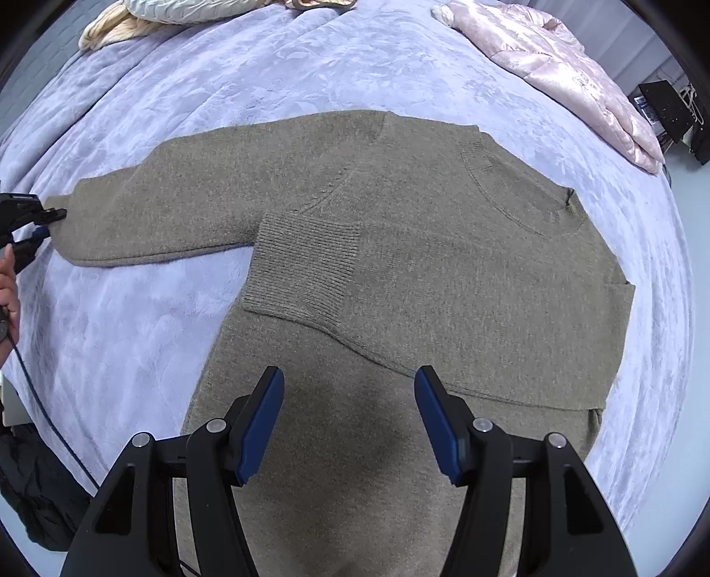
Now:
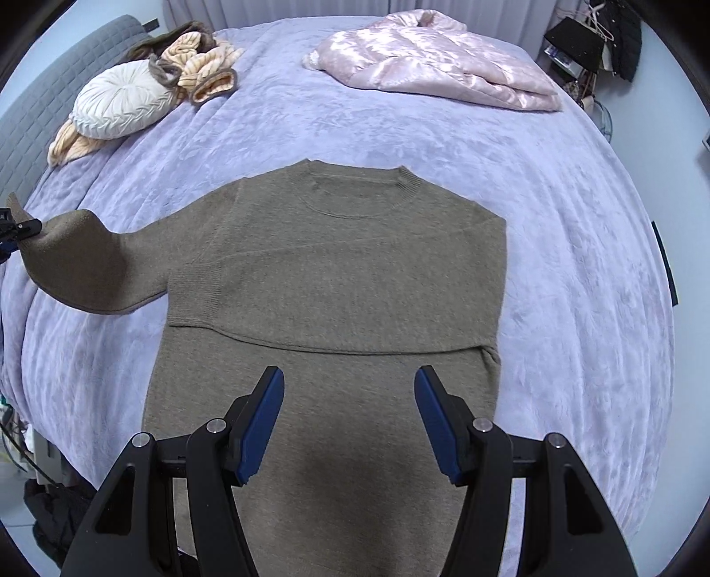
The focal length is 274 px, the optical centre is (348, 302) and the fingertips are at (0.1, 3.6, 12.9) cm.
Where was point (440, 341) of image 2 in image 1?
[578, 400]
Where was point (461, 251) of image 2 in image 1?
[604, 308]
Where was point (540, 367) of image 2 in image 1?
[614, 429]
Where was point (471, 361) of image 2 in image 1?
[583, 419]
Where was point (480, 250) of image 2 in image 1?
[618, 314]
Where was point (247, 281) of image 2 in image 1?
[398, 270]
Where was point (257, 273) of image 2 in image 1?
[415, 263]
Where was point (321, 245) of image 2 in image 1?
[501, 254]
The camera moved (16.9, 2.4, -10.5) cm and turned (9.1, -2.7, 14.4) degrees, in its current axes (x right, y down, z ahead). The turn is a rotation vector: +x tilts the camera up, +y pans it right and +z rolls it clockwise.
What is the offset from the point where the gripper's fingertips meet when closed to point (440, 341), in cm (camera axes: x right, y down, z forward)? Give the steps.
Match in image 1: (578, 400)
Lens distortion: too large to triangulate
Estimated depth ≈ 27.9 cm
Right of the camera ≈ 9.9 cm
Down from the camera ≈ 4.1 cm
From the fingertips = (right, down, depth) - fingertips = (9.9, 4.1, 27.9) - (0.1, 3.6, 12.9) = (9.8, 0.5, 15.0) cm
Between the fingers? no
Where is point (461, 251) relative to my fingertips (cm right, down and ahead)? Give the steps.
Match in image 1: (604, 308)
Lens distortion: too large to triangulate
Estimated depth ≈ 31.0 cm
Right of the camera ≈ 13.8 cm
Down from the camera ≈ -6.3 cm
From the fingertips = (right, down, depth) - fingertips = (13.8, -6.3, 31.0) - (0.1, 3.6, 12.9) = (13.7, -9.9, 18.1) cm
Between the fingers? no
